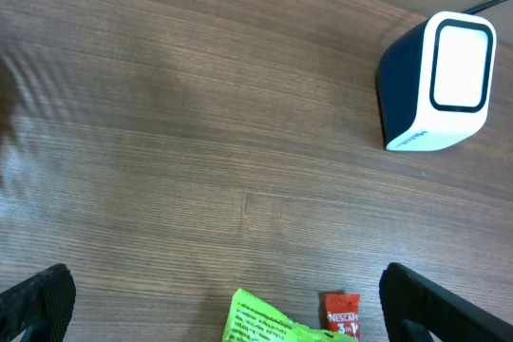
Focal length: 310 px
> Is the white barcode scanner located at <433, 77> less than 0.1 metres from where the fingers end?
No
> Is the separation between the green packet located at <256, 323> and the tool tip below 0.08 metres?
No
> The gripper must shift which way to line up with the red sachet located at <340, 303>, left or right?
Right
> What's the remaining forward stroke to the red sachet located at <340, 303>? Measure in metres.
0.135 metres
